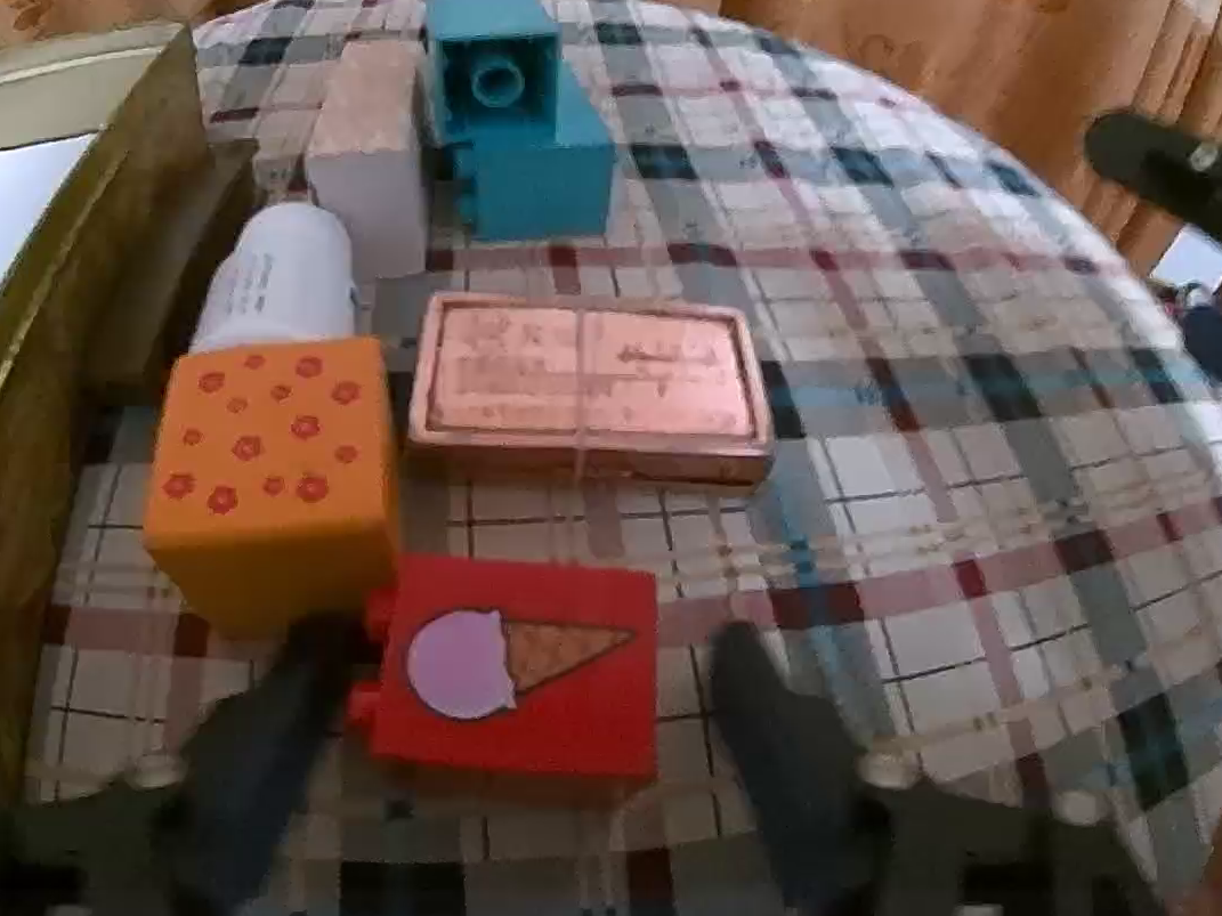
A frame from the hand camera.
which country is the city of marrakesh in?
marrakesh is in morocco.

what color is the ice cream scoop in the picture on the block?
the scoop is pinkish purple.

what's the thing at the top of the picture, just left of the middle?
teal toy building blocks

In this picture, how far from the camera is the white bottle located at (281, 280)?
Approximately 134mm.

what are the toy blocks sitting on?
they're sitting on a plaid cloth.

